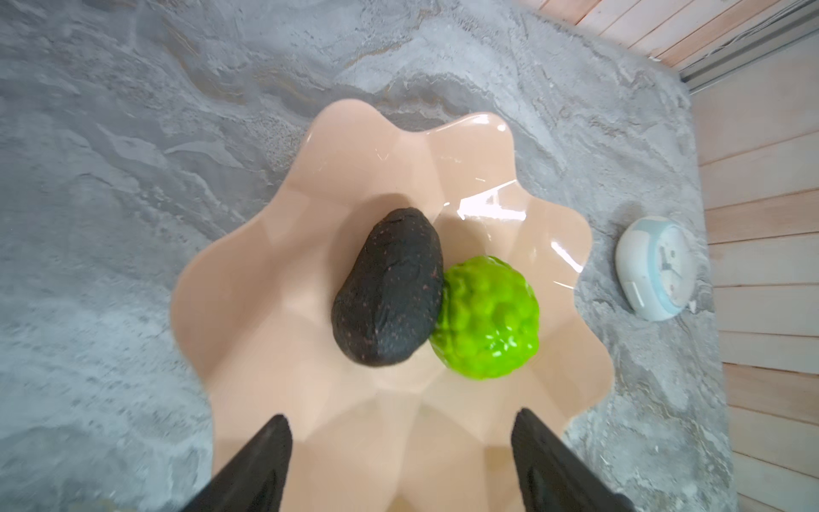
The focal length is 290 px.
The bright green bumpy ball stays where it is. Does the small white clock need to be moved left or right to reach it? left
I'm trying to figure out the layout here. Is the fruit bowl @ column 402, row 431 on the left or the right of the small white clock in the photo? left
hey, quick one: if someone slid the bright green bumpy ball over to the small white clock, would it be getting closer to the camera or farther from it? farther
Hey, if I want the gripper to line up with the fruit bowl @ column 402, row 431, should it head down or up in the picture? down
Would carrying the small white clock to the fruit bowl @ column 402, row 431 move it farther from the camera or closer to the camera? closer
